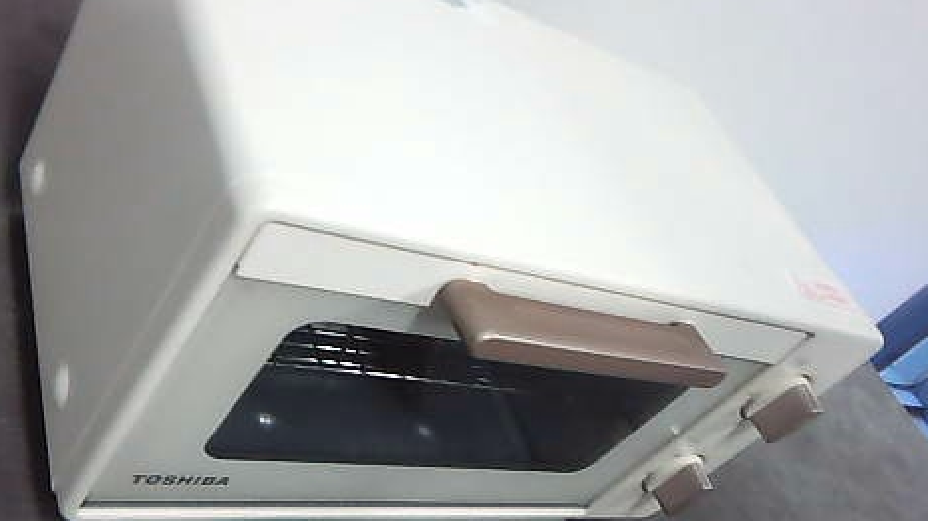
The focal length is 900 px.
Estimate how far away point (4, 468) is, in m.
0.387
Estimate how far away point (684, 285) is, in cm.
35.5
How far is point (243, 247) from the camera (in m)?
0.259
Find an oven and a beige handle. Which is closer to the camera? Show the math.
Oven: at (392, 235), depth ≈ 27.3 cm
Beige handle: at (581, 339), depth ≈ 31.5 cm
Depths: 27.3 < 31.5
Answer: oven
